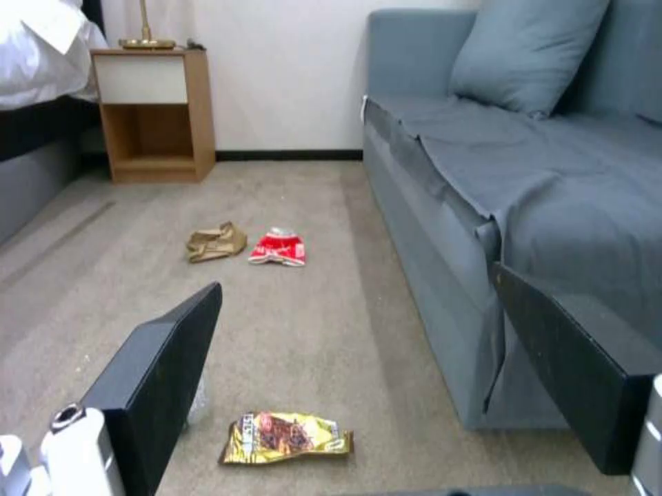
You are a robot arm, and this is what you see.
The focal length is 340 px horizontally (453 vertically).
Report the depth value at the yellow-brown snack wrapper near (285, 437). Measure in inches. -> The yellow-brown snack wrapper near (285, 437) sits about 21.2 in away.
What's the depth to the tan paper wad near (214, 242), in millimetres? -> The depth is 1023 mm.
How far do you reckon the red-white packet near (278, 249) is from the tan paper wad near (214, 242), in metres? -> Best guess: 0.190 m.
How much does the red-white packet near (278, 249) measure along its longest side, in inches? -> close to 5.9 in
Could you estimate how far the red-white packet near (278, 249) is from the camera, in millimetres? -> The red-white packet near (278, 249) sits about 1038 mm away.
